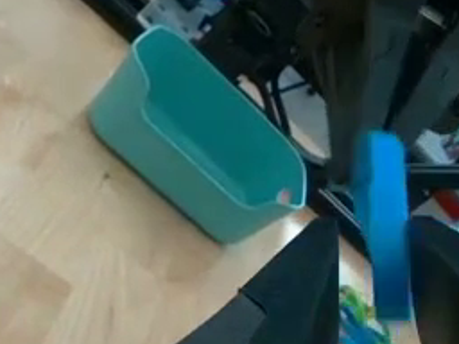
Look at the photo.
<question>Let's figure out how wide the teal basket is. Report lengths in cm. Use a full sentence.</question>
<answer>The teal basket measures 13.9 cm across.</answer>
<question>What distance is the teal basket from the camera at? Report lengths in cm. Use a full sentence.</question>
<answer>The camera is separated from the teal basket by 44.4 cm.</answer>
